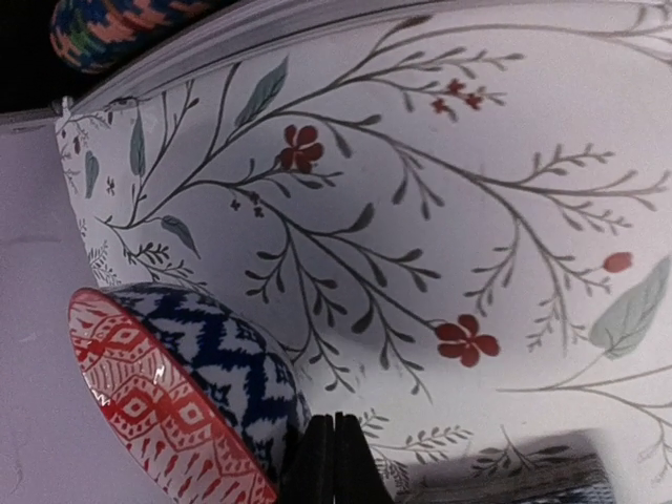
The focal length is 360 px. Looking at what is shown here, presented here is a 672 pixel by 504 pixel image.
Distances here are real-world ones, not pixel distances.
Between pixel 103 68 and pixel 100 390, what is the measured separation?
5.51 inches

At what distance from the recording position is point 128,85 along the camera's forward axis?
0.313 feet

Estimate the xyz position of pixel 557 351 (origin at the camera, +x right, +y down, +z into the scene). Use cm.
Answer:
(6.4, 3.0, 8.6)

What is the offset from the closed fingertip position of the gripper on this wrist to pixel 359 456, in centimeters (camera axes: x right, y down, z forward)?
(0.5, -0.6, -2.4)

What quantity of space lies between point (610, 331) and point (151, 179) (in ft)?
0.591

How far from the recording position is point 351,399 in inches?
5.05

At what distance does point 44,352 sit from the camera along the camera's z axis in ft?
0.717

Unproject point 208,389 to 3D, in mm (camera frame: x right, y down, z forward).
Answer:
(-28, 31, 72)

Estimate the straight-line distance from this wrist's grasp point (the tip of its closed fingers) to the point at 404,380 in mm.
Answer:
32

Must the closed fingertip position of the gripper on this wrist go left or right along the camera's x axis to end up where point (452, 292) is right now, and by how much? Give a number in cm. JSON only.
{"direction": "right", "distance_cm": 3.3}

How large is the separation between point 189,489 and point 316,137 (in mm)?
158

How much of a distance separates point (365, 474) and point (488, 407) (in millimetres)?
59

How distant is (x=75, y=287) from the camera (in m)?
0.249

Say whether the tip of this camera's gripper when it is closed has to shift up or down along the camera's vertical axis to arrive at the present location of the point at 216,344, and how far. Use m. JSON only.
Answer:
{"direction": "up", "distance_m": 0.028}

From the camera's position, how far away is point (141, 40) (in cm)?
8.4

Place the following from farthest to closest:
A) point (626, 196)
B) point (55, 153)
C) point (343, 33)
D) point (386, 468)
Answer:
point (55, 153) > point (386, 468) > point (343, 33) > point (626, 196)

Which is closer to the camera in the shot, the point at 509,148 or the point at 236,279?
the point at 509,148

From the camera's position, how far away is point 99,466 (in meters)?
0.234

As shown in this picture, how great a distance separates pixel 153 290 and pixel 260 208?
4.5cm

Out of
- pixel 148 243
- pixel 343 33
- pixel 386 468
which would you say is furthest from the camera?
pixel 148 243

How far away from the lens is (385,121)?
9.0cm

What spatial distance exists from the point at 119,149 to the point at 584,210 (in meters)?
0.190

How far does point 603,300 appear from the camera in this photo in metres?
0.076

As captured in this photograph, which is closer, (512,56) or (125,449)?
(512,56)

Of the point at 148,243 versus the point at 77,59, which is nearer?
the point at 77,59

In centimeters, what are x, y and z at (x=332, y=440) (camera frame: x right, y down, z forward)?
(0.0, 4.8, 8.1)

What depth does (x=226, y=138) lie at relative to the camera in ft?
0.385
